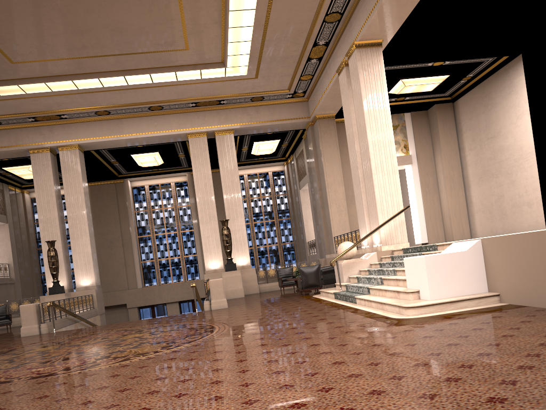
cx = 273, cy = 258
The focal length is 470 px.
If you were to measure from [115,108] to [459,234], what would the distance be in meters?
13.7

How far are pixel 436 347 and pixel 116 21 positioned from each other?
11163mm

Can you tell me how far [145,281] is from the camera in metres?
24.8

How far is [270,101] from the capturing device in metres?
18.1

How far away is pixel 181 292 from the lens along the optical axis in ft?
78.7

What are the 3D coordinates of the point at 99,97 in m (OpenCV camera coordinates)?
(-5.84, -5.41, 15.81)

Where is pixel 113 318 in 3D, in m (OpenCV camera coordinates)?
(-8.20, 3.06, 24.20)

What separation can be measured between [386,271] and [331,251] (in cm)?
821

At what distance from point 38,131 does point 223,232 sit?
306 inches

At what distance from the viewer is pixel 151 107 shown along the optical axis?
17.1 metres

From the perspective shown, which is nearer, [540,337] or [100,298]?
[540,337]

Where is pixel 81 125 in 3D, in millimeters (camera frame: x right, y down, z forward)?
(-7063, -4905, 17310)

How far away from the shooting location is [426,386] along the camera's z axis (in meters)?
3.30

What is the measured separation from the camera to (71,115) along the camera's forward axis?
1683cm

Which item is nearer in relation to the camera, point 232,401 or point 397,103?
point 232,401

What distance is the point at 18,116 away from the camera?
1627cm

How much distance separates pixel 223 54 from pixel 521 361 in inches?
513

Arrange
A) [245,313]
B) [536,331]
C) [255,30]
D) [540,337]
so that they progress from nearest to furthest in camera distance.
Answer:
[540,337] < [536,331] < [245,313] < [255,30]

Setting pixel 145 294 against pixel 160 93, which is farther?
pixel 145 294

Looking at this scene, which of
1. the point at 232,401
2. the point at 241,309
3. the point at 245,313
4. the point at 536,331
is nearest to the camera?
the point at 232,401

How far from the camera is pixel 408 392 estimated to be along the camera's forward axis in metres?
3.22

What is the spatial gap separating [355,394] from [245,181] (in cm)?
2284

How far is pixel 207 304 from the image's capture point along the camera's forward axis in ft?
41.3
